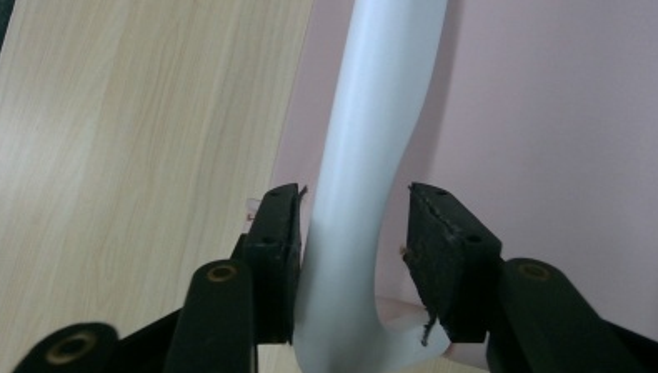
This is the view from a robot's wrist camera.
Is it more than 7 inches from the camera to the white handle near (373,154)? Nope.
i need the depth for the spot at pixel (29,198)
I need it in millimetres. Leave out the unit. 325
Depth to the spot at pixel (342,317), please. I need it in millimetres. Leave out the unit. 87
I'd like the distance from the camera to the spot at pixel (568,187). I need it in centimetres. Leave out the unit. 21.7
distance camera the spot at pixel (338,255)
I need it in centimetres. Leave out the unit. 8.6
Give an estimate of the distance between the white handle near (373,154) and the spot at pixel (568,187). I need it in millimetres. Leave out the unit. 189
